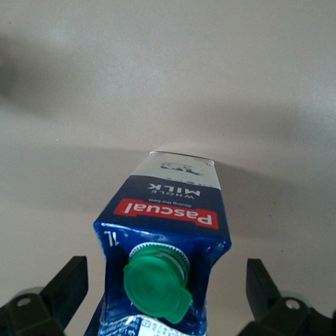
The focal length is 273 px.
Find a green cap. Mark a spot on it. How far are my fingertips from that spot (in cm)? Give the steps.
Where the fingertips would meet: pixel (167, 273), depth ≈ 16.4 cm
Green cap: pixel (160, 286), depth ≈ 12.4 cm
Ahead = object depth - fingertip depth = 12.4 - 16.4 = -4.0 cm
Right of the fingertips ≈ 0.0 cm
Down from the fingertips ≈ -0.9 cm
Distance = √(ahead² + right² + down²) = √((-4.0)² + 0.0² + (-0.9)²) = 4.1 cm
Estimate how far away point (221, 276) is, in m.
0.355
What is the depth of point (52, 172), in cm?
32.8
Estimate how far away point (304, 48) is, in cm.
28.2
